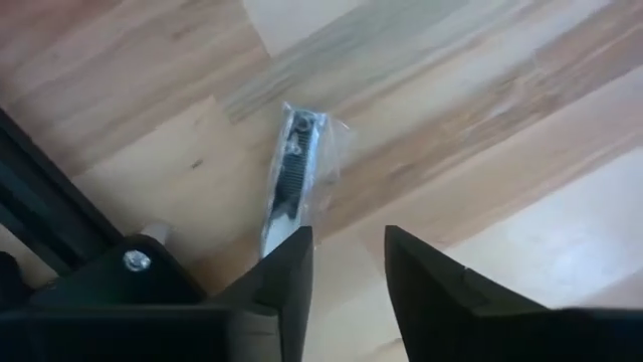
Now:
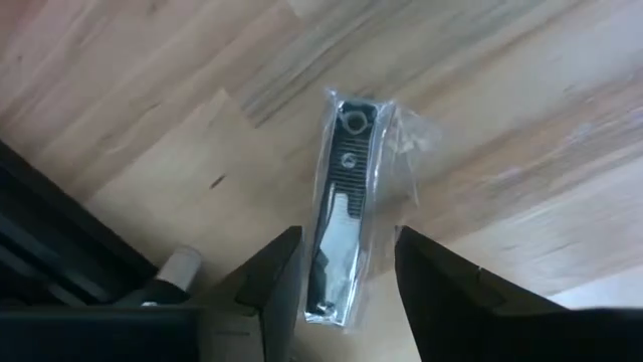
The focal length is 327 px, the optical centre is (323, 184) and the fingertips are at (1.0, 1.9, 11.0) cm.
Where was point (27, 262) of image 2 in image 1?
[23, 223]
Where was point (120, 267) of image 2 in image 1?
[98, 232]
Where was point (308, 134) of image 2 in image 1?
[269, 132]
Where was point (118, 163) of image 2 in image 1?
[115, 145]
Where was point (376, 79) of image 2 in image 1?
[318, 98]
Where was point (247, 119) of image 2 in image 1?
[228, 118]
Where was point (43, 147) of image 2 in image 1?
[51, 127]
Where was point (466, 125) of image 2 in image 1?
[376, 128]
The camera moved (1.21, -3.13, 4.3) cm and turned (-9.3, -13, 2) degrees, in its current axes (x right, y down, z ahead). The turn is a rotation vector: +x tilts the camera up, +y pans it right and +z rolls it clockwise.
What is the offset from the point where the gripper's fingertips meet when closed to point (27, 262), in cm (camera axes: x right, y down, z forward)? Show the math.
In image 1: (23, 223)
Lens distortion: small
Corrected for the turn = (23, 223) rotated by (9.3, 13, -2) degrees = (140, 175)
Parallax in x = 140 − 27 = 113 px
Pixels from centre = 140 − 323 = -183 px
Depth = (focal length × move right − pixels from centre × move ahead) / parallax = (327 × 1.21 − (-183) × 4.3) / 113 = (395.67 − (-786.9)) / 113 = 1182.57 / 113 = 10.5 cm
Right of the camera ≈ -9.7 cm
Down from the camera ≈ 2.5 cm
Offset = (right, down, depth) − fingertips = (-9.7, 2.5, 10.5) − (1.0, 1.9, 11.0) = (-10.7, 0.6, -0.5) cm
Between the fingers? no
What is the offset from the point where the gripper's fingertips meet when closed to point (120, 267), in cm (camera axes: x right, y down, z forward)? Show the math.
In image 1: (98, 232)
Lens distortion: small
Corrected for the turn = (98, 232) rotated by (9.3, 13, -2) degrees = (196, 182)
Parallax in y = 182 − 267 = -85 px
Pixels from centre = 182 − 184 = -2 px
Depth = (focal length × move down − pixels from centre × move ahead) / parallax = (327 × (-3.13) − (-2) × 4.3) / (-85) = (-1023.51 − (-8.6)) / (-85) = -1014.91 / (-85) = 11.9 cm
Right of the camera = (x − centre x) × depth / focal length = (120 − 323) × 11.9 / 327 = -7.4 cm
Down from the camera = (y − centre y) × depth / focal length = (267 − 184) × 11.9 / 327 = 3.0 cm
Offset = (right, down, depth) − fingertips = (-7.4, 3.0, 11.9) − (1.0, 1.9, 11.0) = (-8.4, 1.1, 0.9) cm
Between the fingers? no
